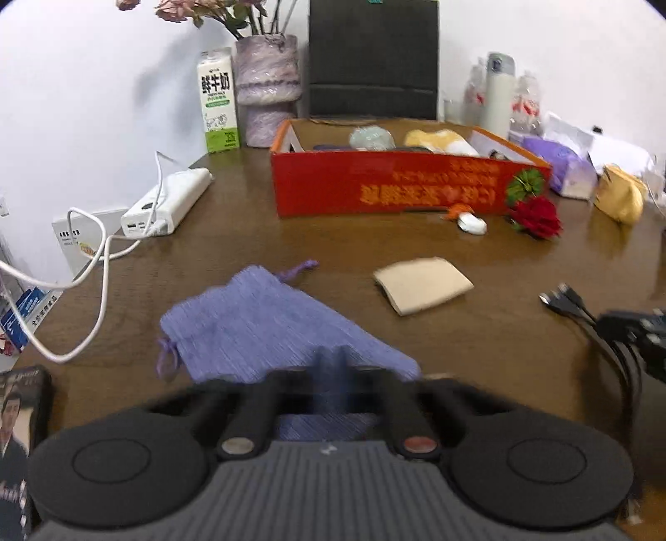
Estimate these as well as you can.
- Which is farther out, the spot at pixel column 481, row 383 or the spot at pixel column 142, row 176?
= spot at pixel column 142, row 176
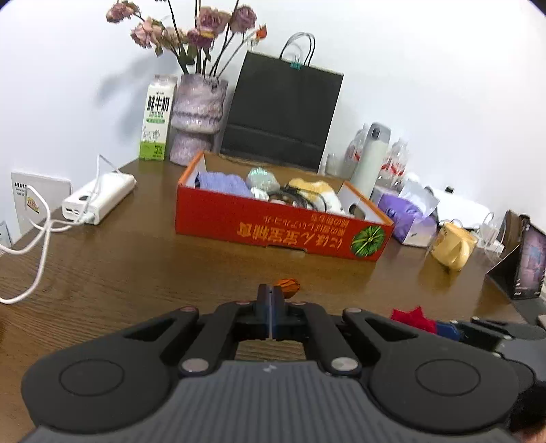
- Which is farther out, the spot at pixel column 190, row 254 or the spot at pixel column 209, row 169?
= spot at pixel column 209, row 169
